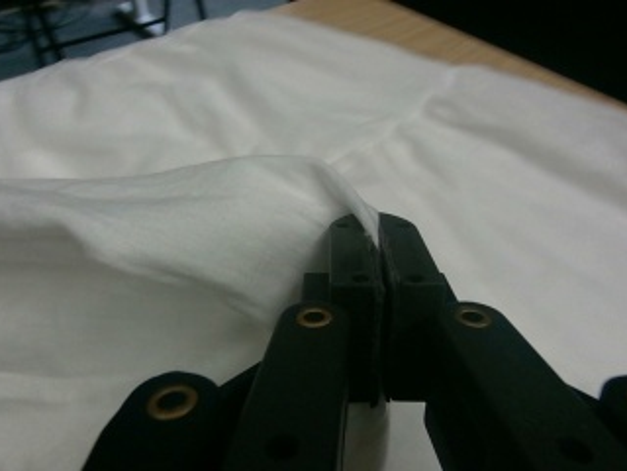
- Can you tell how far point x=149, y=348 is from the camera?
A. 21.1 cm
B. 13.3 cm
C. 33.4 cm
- A
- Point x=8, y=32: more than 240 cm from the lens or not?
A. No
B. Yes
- A
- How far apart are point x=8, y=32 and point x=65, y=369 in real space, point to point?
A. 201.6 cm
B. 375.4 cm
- A
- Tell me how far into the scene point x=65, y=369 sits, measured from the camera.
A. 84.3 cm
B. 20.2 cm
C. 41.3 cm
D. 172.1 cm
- B
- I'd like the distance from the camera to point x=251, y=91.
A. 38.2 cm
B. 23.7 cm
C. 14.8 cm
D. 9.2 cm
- A
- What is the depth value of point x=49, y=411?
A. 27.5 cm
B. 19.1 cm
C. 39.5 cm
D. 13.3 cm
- B
